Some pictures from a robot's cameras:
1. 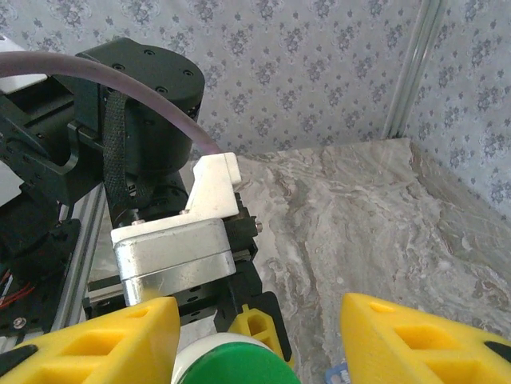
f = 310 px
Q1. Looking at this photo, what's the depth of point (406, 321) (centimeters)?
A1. 7.2 cm

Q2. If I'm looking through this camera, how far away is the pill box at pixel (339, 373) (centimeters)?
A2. 34.3 cm

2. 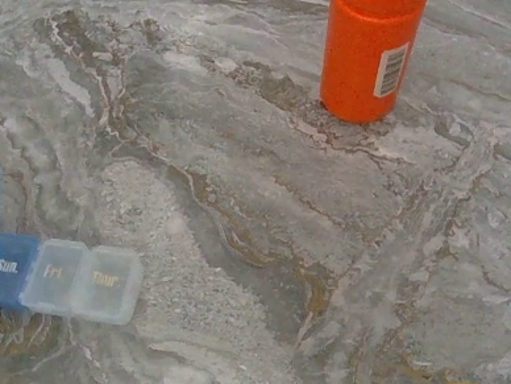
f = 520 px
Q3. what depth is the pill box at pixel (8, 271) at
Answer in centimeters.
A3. 27.5 cm

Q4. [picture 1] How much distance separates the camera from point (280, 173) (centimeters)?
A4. 66.2 cm

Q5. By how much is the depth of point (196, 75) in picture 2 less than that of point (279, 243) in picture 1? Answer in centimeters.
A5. 13.6 cm

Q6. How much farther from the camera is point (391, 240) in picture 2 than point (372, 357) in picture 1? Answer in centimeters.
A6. 23.4 cm

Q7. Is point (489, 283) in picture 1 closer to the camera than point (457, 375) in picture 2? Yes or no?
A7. no

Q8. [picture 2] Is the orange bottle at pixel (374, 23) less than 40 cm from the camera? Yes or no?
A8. yes

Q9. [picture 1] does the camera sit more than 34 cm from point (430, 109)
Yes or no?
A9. yes

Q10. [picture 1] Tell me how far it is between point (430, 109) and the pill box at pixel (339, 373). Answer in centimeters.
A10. 62.4 cm

